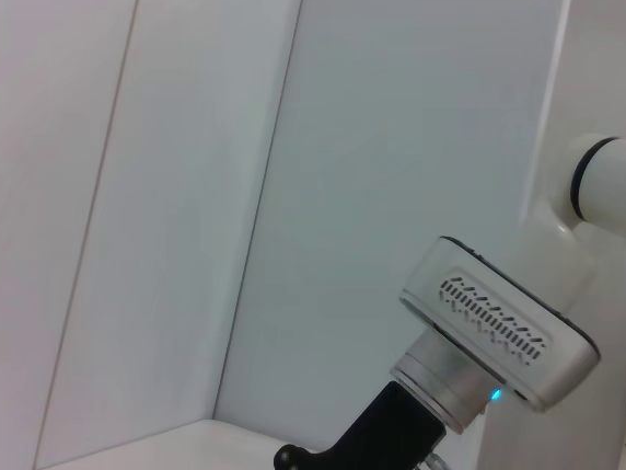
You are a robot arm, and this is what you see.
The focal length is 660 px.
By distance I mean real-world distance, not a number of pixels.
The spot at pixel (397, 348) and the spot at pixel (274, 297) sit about 205 millimetres from each other.
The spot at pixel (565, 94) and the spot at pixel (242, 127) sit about 1271 millimetres from each other.
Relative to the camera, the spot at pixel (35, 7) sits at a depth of 551 millimetres.
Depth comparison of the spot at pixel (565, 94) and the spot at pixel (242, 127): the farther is the spot at pixel (565, 94).
